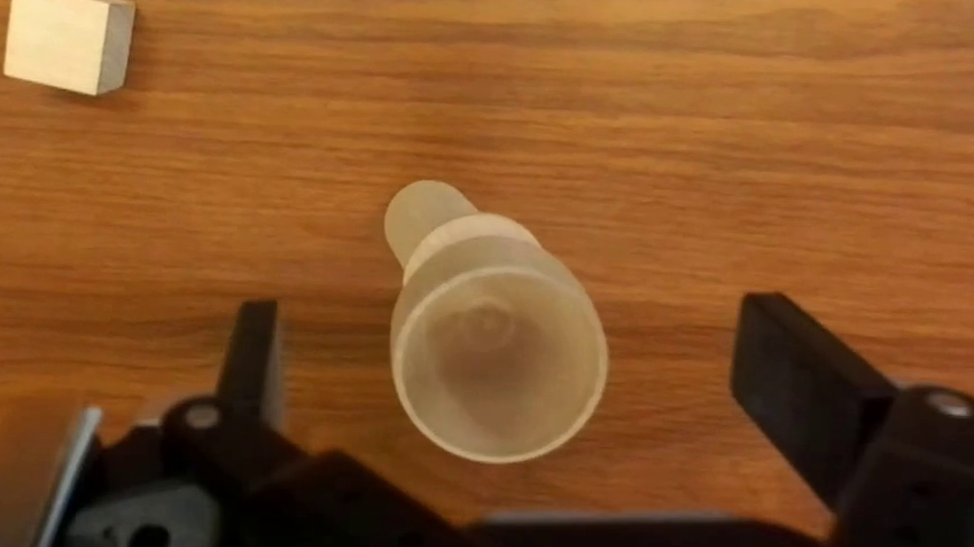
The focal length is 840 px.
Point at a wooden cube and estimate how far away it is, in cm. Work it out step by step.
Pixel: (71, 24)
Edges: (9, 30), (129, 49)
Apparent size = √((129 − 9)² + (49 − 30)²) = 121 px
Physical size ≈ 3.7 cm
Distance from the camera = focal length × physical size / apparent size = 840 × 3.7 / 121 = 25.7 cm
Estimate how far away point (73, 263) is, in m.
0.32
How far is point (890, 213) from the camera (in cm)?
29.4
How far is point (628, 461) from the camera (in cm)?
32.5
